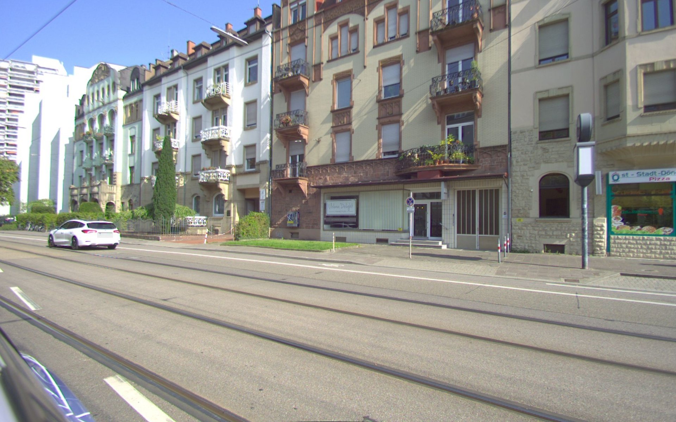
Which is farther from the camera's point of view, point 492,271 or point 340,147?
point 340,147

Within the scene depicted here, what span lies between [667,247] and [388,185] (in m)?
12.3

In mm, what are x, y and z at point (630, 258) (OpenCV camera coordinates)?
(12001, 1896, 14143)

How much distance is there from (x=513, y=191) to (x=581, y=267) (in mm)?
5411

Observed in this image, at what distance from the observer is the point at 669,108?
13061 millimetres

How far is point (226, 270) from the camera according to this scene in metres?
10.6

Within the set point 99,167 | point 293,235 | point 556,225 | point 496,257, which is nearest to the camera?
point 496,257

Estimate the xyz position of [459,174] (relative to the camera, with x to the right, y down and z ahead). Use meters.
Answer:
(6.65, -1.79, 18.35)

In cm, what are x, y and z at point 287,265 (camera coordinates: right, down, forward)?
(-161, 192, 1244)

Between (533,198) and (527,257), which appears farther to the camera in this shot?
(533,198)

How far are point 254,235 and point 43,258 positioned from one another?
1275cm

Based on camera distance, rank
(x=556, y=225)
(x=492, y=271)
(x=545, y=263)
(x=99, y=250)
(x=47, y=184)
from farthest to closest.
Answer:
(x=47, y=184)
(x=99, y=250)
(x=556, y=225)
(x=545, y=263)
(x=492, y=271)

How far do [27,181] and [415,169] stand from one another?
80.2m

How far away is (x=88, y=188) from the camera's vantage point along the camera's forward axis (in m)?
41.5

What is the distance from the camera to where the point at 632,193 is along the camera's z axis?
16941 millimetres

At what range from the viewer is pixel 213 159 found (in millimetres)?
30603

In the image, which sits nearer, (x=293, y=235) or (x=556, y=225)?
(x=556, y=225)

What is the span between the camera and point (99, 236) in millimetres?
15856

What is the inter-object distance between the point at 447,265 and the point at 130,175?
39118 millimetres

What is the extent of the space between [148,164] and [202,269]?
31.8 m

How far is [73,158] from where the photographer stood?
5001cm

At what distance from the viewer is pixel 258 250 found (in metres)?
18.3

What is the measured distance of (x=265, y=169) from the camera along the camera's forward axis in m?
26.6
